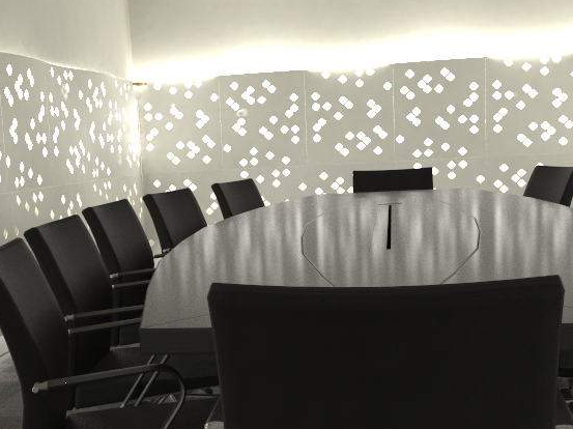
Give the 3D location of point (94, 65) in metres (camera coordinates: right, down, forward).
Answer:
(-1.22, -0.94, 5.82)

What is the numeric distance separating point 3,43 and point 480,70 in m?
3.23

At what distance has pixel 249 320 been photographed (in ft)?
3.63

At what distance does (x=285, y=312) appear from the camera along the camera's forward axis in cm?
109

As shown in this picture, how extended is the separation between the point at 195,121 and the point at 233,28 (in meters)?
0.71

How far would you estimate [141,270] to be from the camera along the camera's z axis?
9.16ft

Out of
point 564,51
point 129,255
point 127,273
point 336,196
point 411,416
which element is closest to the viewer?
point 411,416

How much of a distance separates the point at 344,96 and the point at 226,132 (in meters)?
0.85

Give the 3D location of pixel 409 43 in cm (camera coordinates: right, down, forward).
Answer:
(83, -116, 646)

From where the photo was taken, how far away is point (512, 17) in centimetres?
637

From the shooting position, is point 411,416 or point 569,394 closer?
point 411,416

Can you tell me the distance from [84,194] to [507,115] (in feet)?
9.36

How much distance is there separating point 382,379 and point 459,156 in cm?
539

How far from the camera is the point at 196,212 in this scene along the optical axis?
384 cm

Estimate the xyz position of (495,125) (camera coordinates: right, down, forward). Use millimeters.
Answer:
(1408, -593, 6442)

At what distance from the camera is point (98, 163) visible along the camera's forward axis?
567 centimetres

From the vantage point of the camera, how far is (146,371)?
1.49 metres

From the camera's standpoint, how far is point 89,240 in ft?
8.21

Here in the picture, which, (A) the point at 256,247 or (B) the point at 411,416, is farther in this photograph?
(A) the point at 256,247

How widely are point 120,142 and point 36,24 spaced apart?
136cm

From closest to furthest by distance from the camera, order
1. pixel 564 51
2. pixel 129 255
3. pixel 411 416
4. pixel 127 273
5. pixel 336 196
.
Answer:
pixel 411 416, pixel 127 273, pixel 129 255, pixel 336 196, pixel 564 51

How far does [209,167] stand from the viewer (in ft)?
21.4

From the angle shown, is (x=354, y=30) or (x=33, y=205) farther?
(x=354, y=30)
